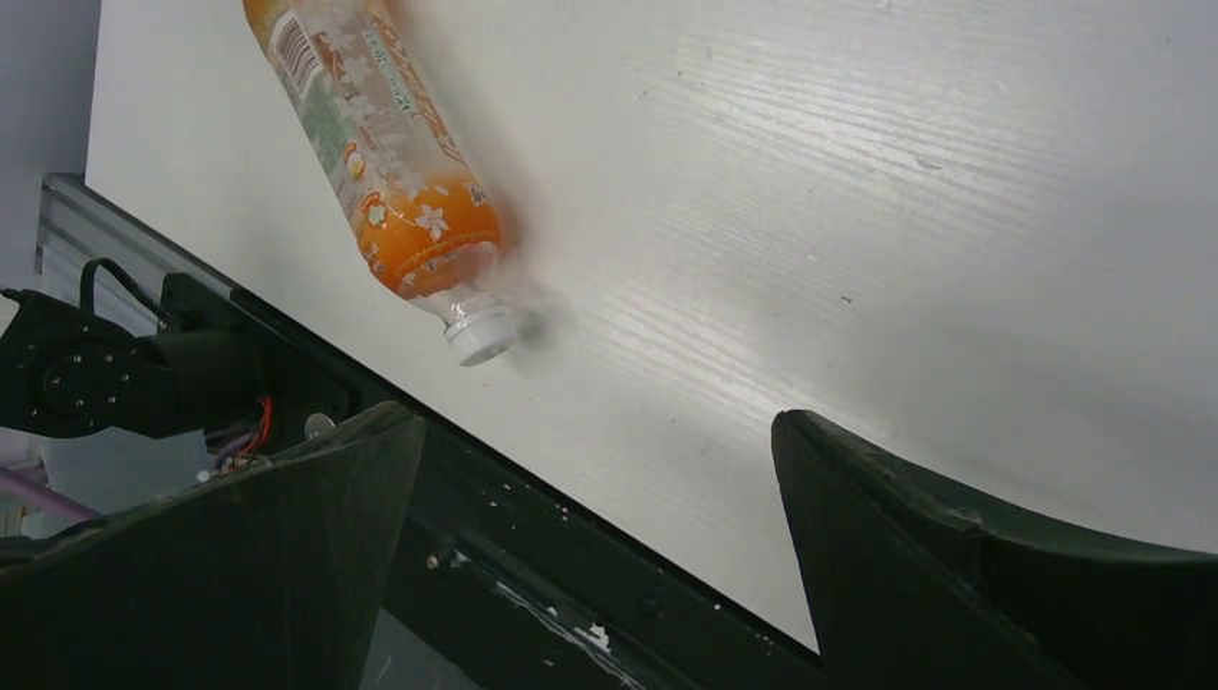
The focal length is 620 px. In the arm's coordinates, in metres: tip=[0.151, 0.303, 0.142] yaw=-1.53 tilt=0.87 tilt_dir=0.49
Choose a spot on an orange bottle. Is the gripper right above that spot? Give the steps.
Orange bottle: at (408, 190)
Where the gripper would land: (741, 354)
Error right in the image: about -0.131 m
Error up in the image: about 0.069 m
Image right, in the arm's axes = (cos(yaw), sin(yaw)) = (cos(-1.53), sin(-1.53)) = (0.041, -0.999)
Image up, in the arm's axes = (-sin(yaw), cos(yaw)) = (0.999, 0.041)
Move = error right * image right + error up * image up = -0.131 * (0.041, -0.999) + 0.069 * (0.999, 0.041) = (0.064, 0.134) m
Target = tip + move = (0.151, 0.303) + (0.064, 0.134) = (0.215, 0.437) m
Length of the move = sqrt(0.064^2 + 0.134^2) = 0.148 m
Lined up (within 0.02 m)? 0.148 >= 0.02, so no
